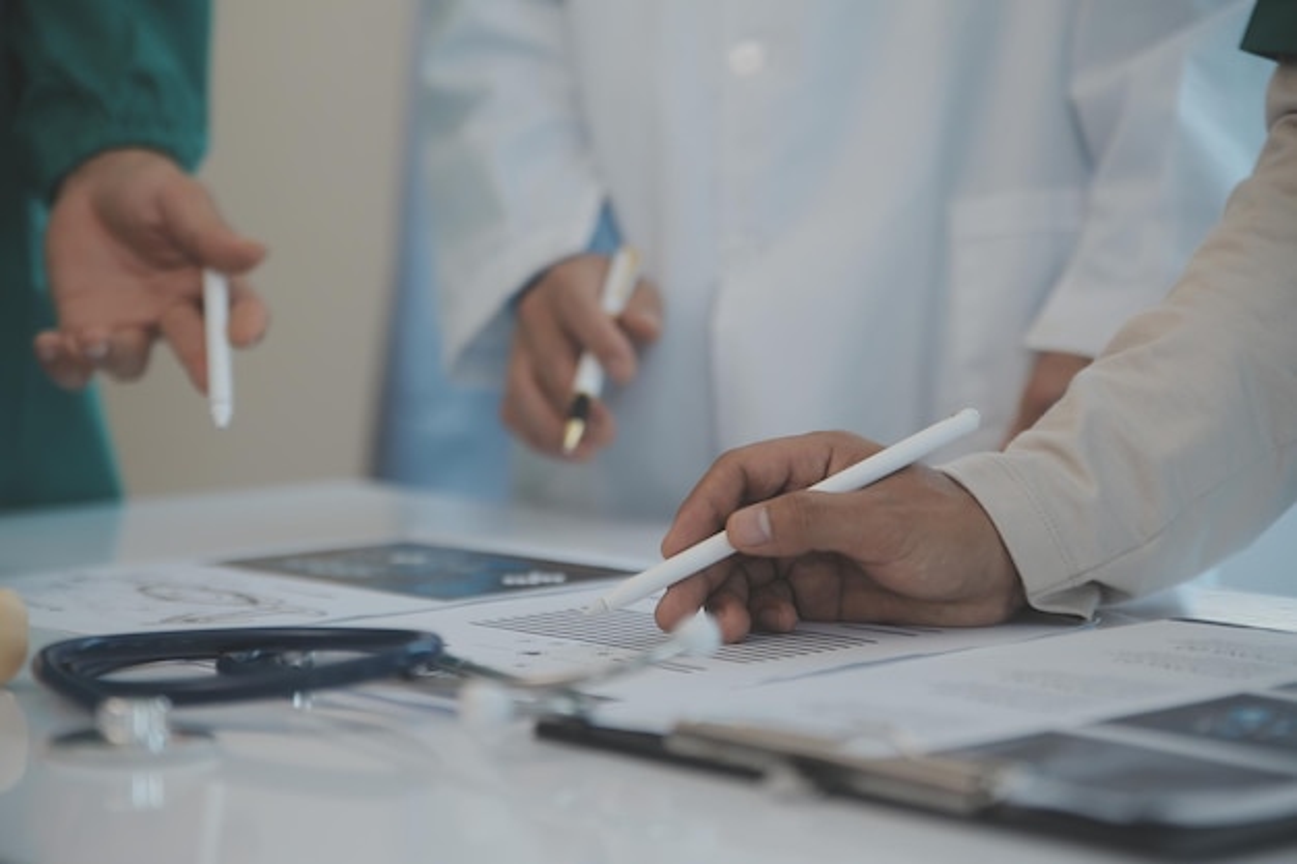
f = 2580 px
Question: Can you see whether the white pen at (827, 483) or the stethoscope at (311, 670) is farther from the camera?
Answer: white pen

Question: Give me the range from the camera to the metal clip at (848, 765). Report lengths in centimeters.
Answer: 78.8

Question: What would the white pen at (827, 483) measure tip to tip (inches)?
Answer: 6.7

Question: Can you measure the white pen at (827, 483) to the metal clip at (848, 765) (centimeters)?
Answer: 23.0

